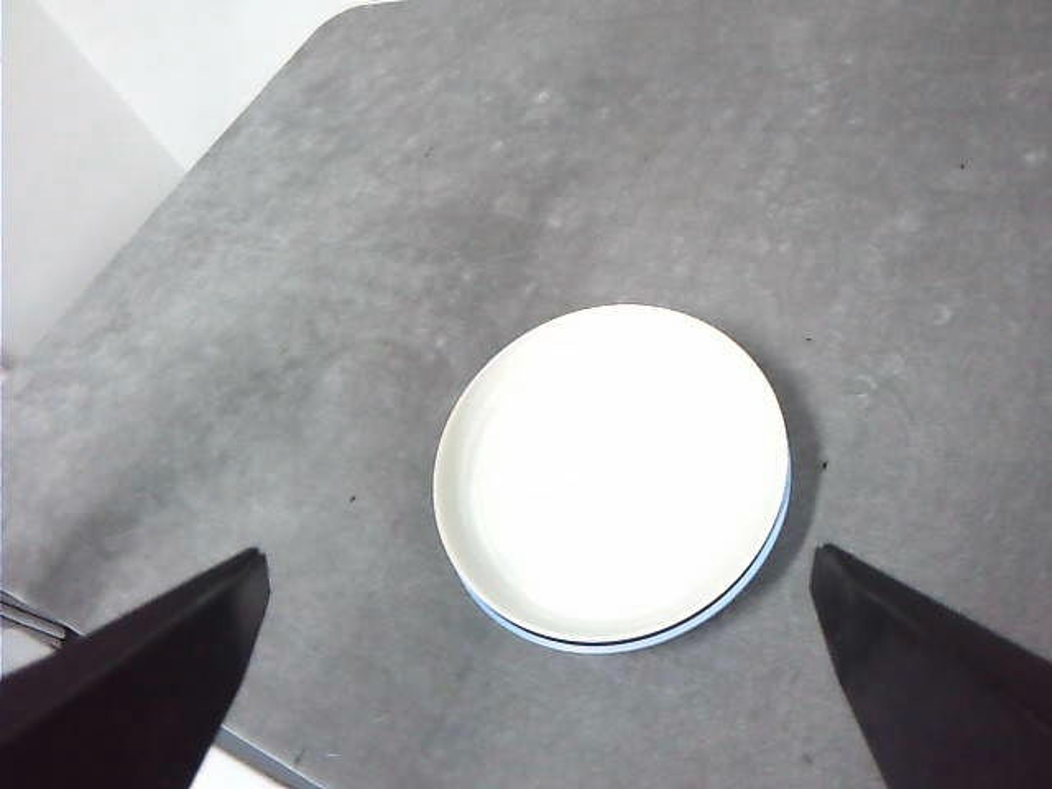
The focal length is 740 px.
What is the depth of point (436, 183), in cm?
68.1
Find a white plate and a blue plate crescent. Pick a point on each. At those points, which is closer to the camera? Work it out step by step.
White plate: at (610, 467), depth ≈ 43.8 cm
Blue plate crescent: at (758, 562), depth ≈ 36.5 cm
Depths: 36.5 < 43.8
Answer: blue plate crescent
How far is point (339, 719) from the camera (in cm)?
41.7
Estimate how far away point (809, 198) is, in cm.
51.3
